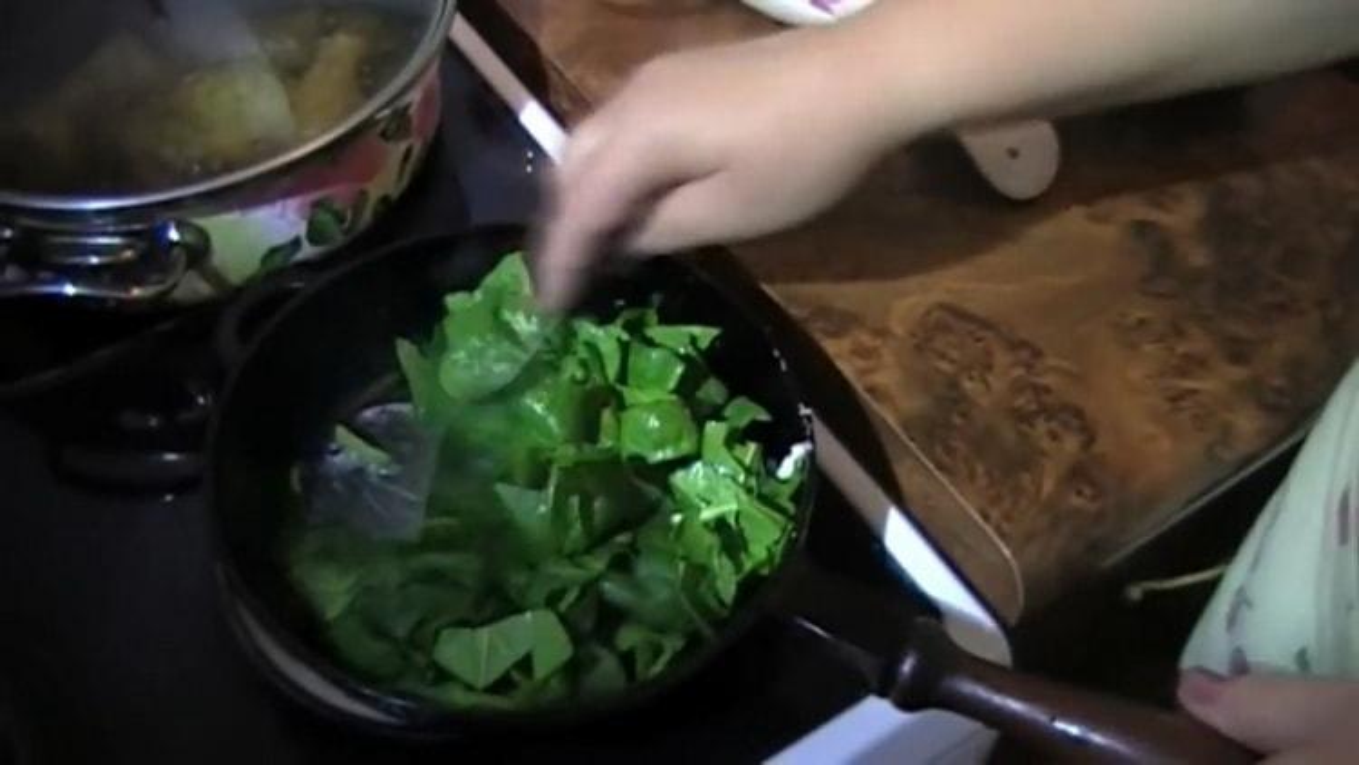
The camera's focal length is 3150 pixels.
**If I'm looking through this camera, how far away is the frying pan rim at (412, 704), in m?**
1.32 metres

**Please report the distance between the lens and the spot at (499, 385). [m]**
1.47 metres

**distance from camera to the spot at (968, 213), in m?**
1.58 metres

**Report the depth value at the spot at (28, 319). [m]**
1.52 metres

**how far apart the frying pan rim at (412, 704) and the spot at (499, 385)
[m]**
0.20 metres

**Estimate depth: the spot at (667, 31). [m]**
1.64 metres

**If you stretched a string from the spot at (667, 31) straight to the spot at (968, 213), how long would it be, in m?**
0.19 metres

